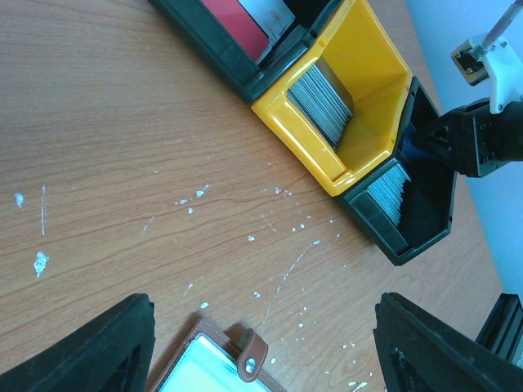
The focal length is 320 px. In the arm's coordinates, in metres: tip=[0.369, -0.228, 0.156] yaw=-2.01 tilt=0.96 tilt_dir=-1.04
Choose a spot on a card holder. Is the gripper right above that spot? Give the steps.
Card holder: pixel (207, 355)
Spot straight below the gripper: (123, 305)
Offset right in the picture ≈ 0.056 m
Offset up in the picture ≈ -0.033 m
Picture right, in the arm's axes = (cos(yaw), sin(yaw)) = (cos(-2.01), sin(-2.01)) = (-0.425, -0.905)
Picture up, in the arm's axes = (-sin(yaw), cos(yaw)) = (0.905, -0.425)
Move = offset right * picture right + offset up * picture up = 0.056 * (-0.425, -0.905) + (-0.033) * (0.905, -0.425) = (-0.054, -0.037) m
Goal = tip + move = (0.369, -0.228) + (-0.054, -0.037) = (0.315, -0.265) m
Length of the move = sqrt((-0.054)^2 + (-0.037)^2) = 0.065 m
Lined up (within 0.02 m)? 0.065 >= 0.02, so no
